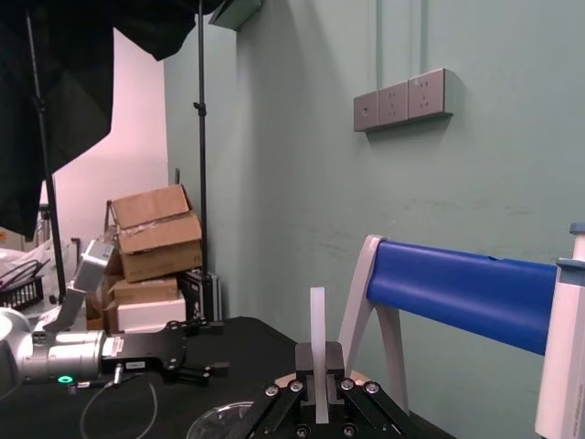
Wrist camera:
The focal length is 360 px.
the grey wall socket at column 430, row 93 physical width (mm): 91
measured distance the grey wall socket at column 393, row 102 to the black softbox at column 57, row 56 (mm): 1058
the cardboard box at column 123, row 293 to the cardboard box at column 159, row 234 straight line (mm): 322
